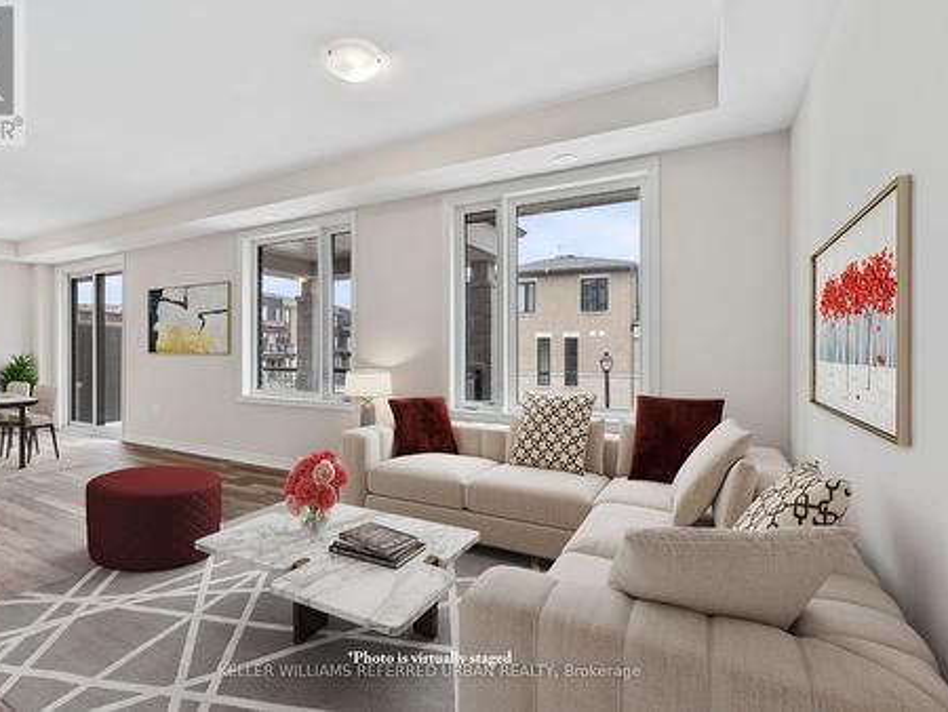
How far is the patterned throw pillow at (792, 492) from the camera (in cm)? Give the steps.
Endpoints: (739, 516), (847, 509)
Real span ≈ 30.3 cm
Span in pixels = √((847 − 739)² + (516 − 509)²) = 108 px
Focal length ≈ 510 px
Depth = focal length × real span ÷ span in pixels = 510 × 30.3 ÷ 108 = 143.1 cm
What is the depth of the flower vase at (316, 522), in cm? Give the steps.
Endpoints: (316, 508), (316, 538)
Real span ≈ 13.5 cm
Span in pixels = 538 − 508 = 30 px
Depth = focal length × real span ÷ span in pixels = 510 × 13.5 ÷ 30 = 229.5 cm
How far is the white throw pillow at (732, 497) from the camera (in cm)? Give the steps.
Endpoints: (749, 458), (717, 528)
Real span ≈ 30.2 cm
Span in pixels = √((749 − 717)² + (528 − 458)²) = 77 px
Depth = focal length × real span ÷ span in pixels = 510 × 30.2 ÷ 77 = 200.0 cm
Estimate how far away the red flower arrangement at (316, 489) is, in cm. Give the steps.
Endpoints: (333, 451), (295, 516)
Real span ≈ 33.2 cm
Span in pixels = √((333 − 295)² + (516 − 451)²) = 75 px
Depth = focal length × real span ÷ span in pixels = 510 × 33.2 ÷ 75 = 225.8 cm
